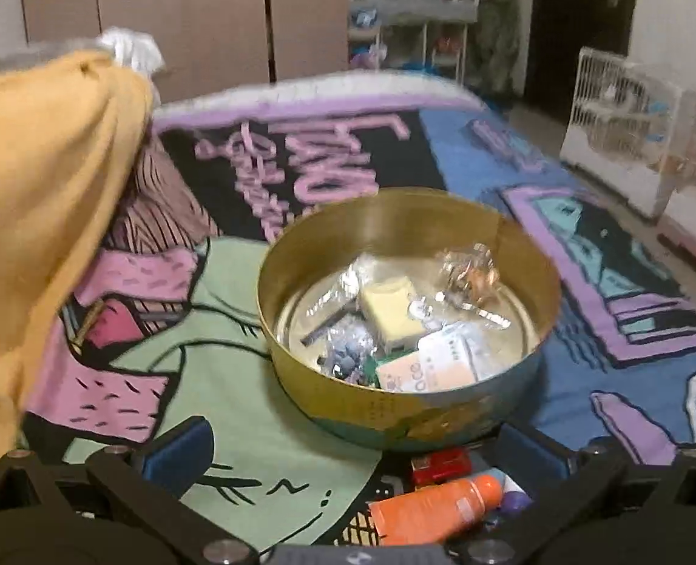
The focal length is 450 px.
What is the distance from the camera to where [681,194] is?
1.359 meters

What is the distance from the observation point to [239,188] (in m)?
0.649

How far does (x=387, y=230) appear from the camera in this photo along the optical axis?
1.650ft

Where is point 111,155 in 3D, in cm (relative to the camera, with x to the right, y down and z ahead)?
(-33.9, -18.7, 56.9)

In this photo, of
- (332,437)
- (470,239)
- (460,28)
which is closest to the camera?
(332,437)

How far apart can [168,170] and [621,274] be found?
0.706m

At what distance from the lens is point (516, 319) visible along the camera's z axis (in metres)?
0.441

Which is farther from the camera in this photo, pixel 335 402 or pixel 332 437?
pixel 332 437

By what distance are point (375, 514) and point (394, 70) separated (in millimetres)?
2747

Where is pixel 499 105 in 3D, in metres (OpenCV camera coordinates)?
(1.045, -1.253, 2.863)

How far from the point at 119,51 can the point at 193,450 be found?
1.110 metres

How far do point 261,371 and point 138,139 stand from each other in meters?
0.501

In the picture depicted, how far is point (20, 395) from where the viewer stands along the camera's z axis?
0.341 meters

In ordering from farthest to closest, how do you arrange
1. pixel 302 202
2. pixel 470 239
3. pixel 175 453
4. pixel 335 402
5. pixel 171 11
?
pixel 171 11, pixel 302 202, pixel 470 239, pixel 335 402, pixel 175 453

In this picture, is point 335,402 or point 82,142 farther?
point 82,142

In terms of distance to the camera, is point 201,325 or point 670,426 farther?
point 201,325

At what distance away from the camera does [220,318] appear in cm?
44.8

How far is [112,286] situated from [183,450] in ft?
1.442

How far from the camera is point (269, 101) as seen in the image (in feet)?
3.005

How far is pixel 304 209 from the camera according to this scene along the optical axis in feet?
1.988

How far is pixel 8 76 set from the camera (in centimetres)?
56.8

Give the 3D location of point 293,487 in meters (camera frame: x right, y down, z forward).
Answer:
(-0.042, 0.156, 0.319)

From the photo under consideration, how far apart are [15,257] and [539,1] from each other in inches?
125.94
